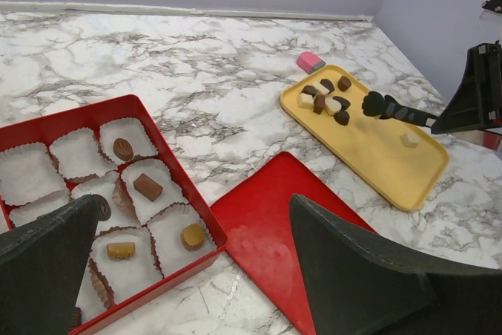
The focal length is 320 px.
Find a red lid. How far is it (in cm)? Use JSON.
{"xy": [250, 212], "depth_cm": 45.7}
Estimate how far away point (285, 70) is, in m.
0.674
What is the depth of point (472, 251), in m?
0.514
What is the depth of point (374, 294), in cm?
7.4
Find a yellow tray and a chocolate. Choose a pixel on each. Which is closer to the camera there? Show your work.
Yellow tray: pixel (400, 169), depth ≈ 57.9 cm
Chocolate: pixel (145, 184), depth ≈ 42.3 cm
Depths: 42.3 < 57.9
Closer: chocolate
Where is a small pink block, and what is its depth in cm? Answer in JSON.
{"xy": [308, 62], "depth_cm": 67.9}
